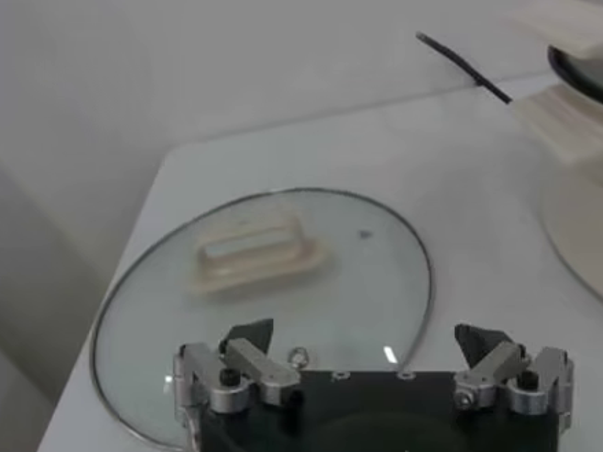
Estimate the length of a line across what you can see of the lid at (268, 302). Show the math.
Real span ~ 28.0 cm
Endpoints: (91, 369), (422, 245)
Span in pixels = sqrt((422 - 91)**2 + (369 - 245)**2) = 353 px
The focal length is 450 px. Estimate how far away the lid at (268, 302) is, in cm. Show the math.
Depth = focal length * real span / span in pixels = 450 * 28.0 / 353 = 35.7 cm
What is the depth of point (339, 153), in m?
0.553
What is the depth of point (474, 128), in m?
0.554
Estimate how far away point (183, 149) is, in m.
0.626
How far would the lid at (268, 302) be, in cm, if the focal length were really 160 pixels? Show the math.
Depth = focal length * real span / span in pixels = 160 * 28.0 / 353 = 12.7 cm
